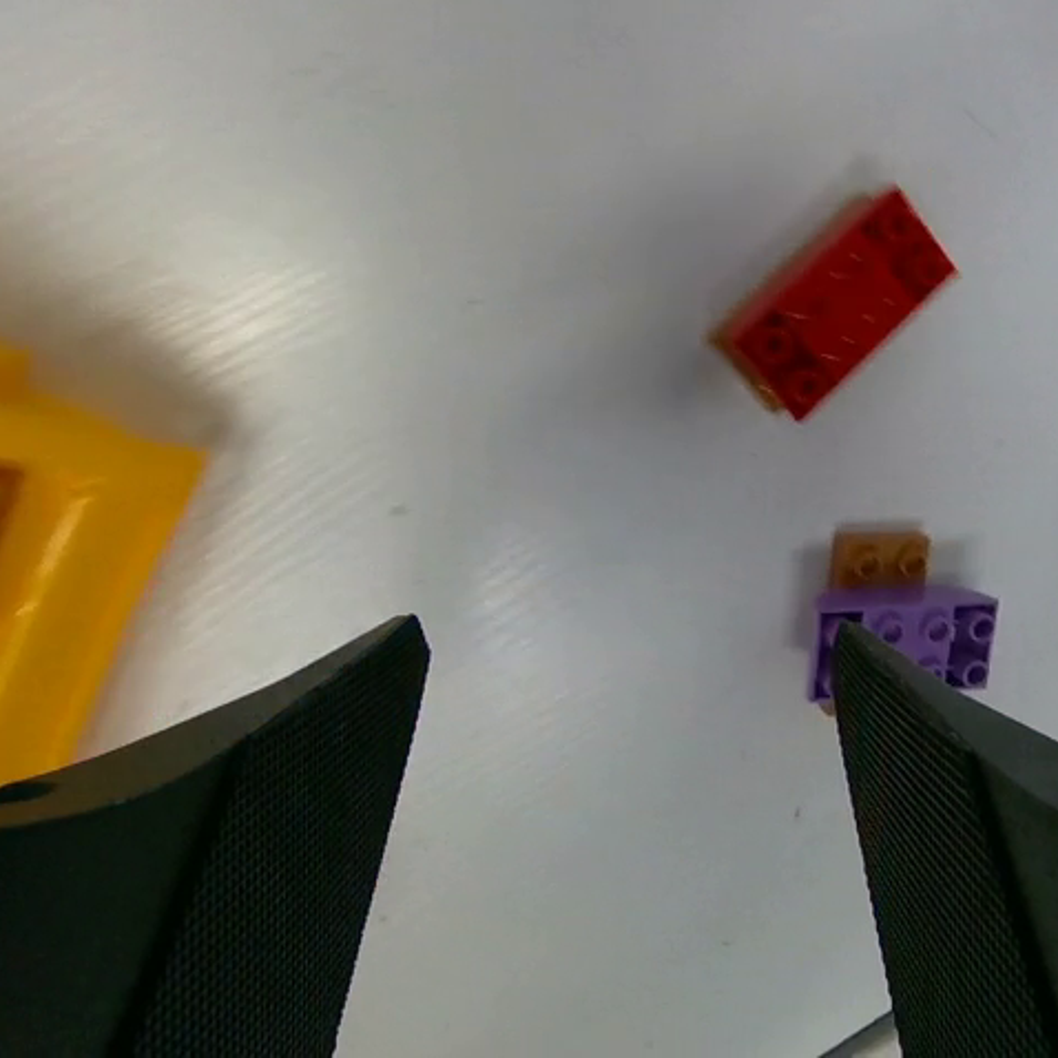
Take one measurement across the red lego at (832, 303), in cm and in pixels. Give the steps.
Real size ~ 6.5 cm
Opposite edges: (751, 381), (919, 221)
Size in the image = sqrt((919 - 751)**2 + (381 - 221)**2) = 232 px
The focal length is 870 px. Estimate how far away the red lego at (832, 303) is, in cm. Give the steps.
Distance from the camera = focal length * real size / size in the image = 870 * 6.5 / 232 = 24.4 cm
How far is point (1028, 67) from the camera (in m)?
0.263
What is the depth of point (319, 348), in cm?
24.2
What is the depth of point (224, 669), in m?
0.259
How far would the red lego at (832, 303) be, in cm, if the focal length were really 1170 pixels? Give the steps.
Distance from the camera = focal length * real size / size in the image = 1170 * 6.5 / 232 = 32.8 cm
